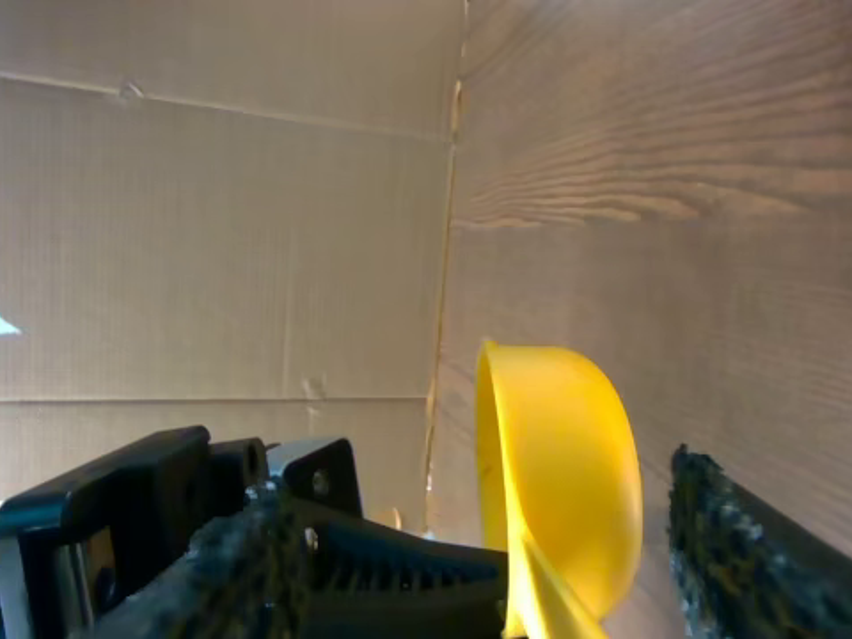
the yellow scoop located at column 560, row 467 side-to-side offset: 2 cm right
the yellow scoop located at column 560, row 467 z distance from camera: 11 cm
